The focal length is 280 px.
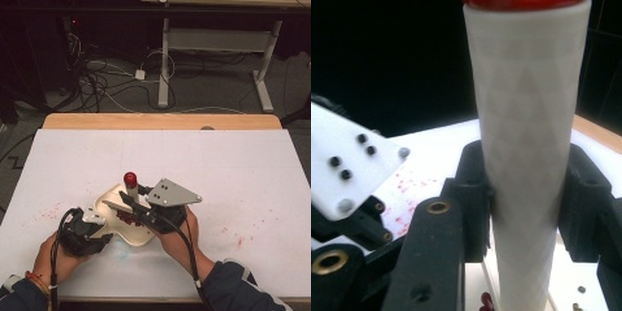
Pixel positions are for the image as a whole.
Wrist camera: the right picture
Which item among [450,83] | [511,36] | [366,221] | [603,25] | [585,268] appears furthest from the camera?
[603,25]

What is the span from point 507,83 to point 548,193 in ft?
0.113

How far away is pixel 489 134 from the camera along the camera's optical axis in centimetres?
7.5

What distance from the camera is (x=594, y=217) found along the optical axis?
0.243ft

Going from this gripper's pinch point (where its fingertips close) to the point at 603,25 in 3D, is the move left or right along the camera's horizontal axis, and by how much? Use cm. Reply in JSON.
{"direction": "right", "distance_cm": 60.1}

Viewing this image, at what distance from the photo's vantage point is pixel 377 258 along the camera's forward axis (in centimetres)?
6.8

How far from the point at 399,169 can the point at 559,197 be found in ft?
0.990

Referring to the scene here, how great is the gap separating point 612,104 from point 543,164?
1.409 metres

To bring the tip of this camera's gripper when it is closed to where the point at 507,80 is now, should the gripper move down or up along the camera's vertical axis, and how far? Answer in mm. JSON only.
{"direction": "up", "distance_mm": 23}

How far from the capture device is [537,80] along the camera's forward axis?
2.38 inches

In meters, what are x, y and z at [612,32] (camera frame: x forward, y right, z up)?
(1.202, 0.658, 0.555)

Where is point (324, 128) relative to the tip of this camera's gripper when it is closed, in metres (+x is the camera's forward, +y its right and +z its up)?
(0.011, -0.079, 0.017)

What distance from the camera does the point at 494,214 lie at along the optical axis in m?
0.089

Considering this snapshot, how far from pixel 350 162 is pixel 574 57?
0.338ft

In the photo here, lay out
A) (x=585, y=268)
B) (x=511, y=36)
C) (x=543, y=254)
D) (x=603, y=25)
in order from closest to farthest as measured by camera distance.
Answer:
(x=511, y=36) < (x=543, y=254) < (x=585, y=268) < (x=603, y=25)

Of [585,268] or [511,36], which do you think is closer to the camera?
[511,36]

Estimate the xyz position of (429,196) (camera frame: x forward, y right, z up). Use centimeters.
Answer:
(32.0, -4.0, -4.5)

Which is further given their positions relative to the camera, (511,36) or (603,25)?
(603,25)

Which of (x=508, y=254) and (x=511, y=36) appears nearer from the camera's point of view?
(x=511, y=36)

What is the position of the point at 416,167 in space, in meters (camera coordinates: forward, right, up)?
(0.367, -0.062, -0.016)

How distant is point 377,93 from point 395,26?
0.655ft

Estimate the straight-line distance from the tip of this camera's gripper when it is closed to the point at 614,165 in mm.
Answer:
334

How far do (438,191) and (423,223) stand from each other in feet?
0.863

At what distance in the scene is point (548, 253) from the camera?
95mm

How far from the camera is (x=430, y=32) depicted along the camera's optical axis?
2.914 feet

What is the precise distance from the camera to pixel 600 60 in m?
1.219

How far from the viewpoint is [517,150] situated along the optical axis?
7.1 cm
